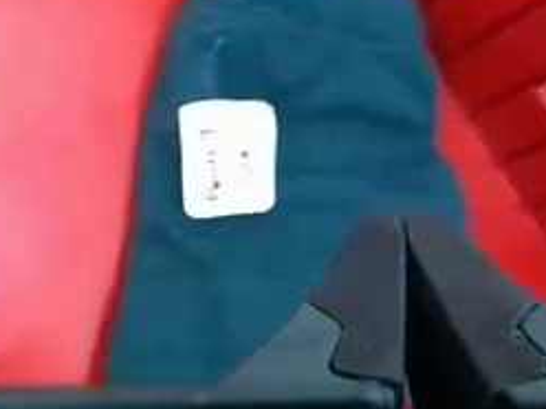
Does the white tag near (227, 128) have a width larger than 8 centimeters?
no
What is the depth value of the dark garment near (296, 31)? No need to be exact.
approx. 31 centimeters
The white tag near (227, 128) is how far from the camera? No need to be exact.
approx. 29 centimeters
